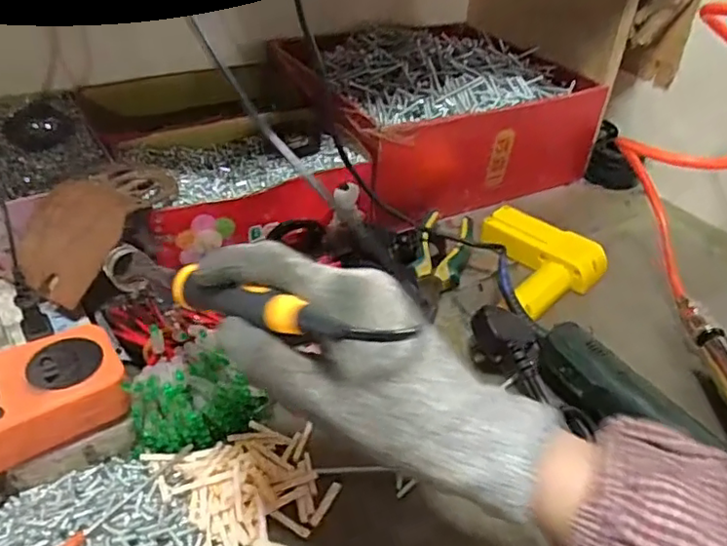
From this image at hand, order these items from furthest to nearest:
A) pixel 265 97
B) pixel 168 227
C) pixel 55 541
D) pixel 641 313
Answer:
pixel 265 97 → pixel 641 313 → pixel 168 227 → pixel 55 541

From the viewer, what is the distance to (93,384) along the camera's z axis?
352 mm

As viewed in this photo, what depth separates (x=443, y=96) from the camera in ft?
2.056

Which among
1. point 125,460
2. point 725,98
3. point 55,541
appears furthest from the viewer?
point 725,98

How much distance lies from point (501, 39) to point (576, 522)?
0.664m

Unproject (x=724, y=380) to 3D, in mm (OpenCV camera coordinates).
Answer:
(261, 78, 439)

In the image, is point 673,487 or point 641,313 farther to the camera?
point 641,313

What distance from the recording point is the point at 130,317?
440 millimetres

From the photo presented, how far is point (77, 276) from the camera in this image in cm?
43.7

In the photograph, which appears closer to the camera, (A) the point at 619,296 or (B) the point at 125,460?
(B) the point at 125,460

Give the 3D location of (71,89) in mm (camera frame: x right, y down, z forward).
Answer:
(-303, -191, 631)

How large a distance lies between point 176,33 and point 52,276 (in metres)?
0.336

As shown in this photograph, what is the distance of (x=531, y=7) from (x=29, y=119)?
0.557 metres

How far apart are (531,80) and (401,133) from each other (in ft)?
0.725

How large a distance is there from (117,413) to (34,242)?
17.2 centimetres

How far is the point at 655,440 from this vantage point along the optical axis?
0.845ft

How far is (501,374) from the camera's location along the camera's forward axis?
461 mm

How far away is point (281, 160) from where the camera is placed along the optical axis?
599mm

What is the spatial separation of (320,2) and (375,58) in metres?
0.175

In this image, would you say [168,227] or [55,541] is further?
[168,227]

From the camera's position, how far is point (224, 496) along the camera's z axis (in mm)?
358

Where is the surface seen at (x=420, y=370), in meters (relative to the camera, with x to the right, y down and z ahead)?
(0.024, 0.041, 0.257)

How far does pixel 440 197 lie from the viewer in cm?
65.1
